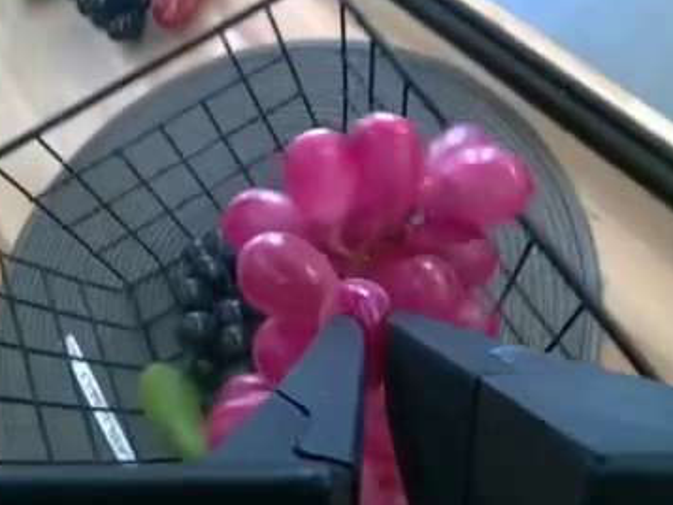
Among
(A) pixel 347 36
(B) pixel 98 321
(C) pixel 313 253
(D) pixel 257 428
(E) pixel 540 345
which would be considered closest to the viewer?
(D) pixel 257 428

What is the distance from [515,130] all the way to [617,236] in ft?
0.288

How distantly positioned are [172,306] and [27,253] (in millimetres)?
120

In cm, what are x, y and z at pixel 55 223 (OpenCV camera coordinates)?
(-19.6, -2.0, 41.4)

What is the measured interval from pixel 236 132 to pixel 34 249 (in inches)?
6.30

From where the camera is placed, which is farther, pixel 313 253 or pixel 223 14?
pixel 223 14

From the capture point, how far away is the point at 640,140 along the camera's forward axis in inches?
13.82

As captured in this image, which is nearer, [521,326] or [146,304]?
[521,326]

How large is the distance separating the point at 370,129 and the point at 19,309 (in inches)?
13.52

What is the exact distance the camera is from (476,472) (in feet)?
0.203

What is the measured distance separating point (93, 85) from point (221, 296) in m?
0.241

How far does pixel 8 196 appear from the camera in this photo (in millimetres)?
433

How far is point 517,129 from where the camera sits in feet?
1.248

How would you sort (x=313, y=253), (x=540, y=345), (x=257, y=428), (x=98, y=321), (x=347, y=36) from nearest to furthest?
(x=257, y=428)
(x=313, y=253)
(x=540, y=345)
(x=98, y=321)
(x=347, y=36)

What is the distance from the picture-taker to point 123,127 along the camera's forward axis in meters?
0.437

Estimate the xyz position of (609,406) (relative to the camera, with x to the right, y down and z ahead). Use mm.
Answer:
(25, 14, 57)

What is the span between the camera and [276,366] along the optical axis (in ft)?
0.415

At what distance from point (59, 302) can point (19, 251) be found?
0.179 ft

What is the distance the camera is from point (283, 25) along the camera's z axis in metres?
0.449

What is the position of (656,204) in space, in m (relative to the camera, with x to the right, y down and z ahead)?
(0.180, -0.027, 0.348)

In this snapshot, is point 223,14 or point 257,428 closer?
point 257,428

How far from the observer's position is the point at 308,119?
411mm

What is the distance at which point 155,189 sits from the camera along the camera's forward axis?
41.2 cm
